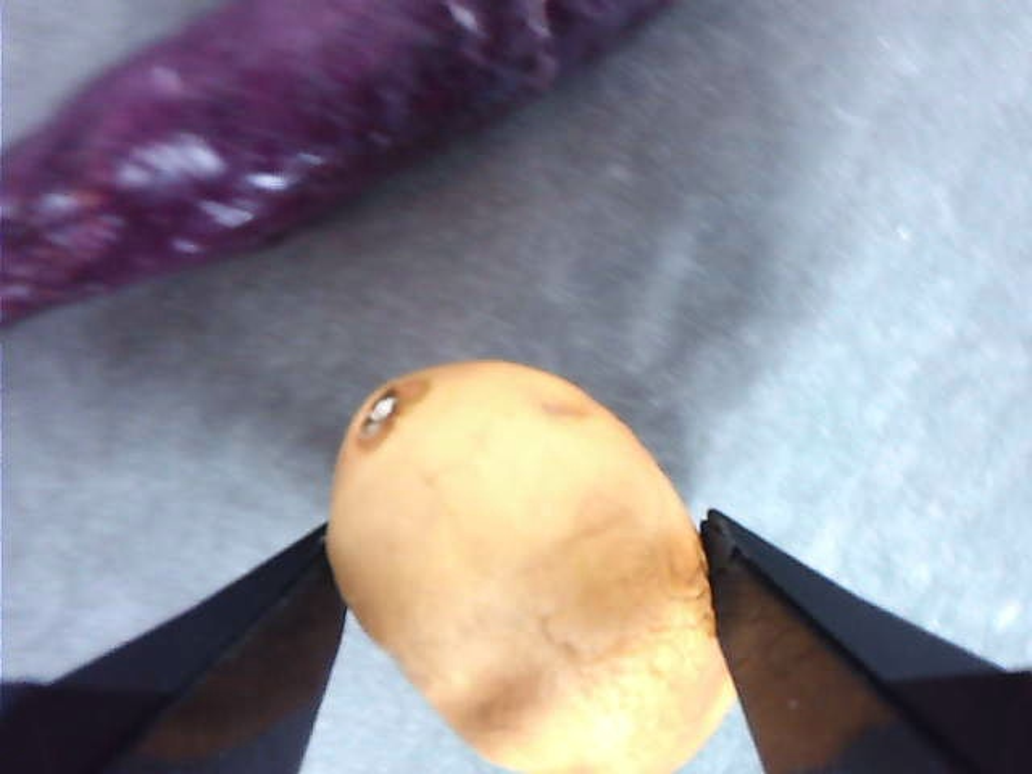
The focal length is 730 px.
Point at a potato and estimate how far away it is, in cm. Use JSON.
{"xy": [518, 555], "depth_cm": 10.2}
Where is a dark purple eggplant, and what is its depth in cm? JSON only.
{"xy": [260, 116], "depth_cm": 10.4}
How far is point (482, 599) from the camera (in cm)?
10.1
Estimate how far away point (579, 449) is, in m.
0.111
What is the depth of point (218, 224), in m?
0.109
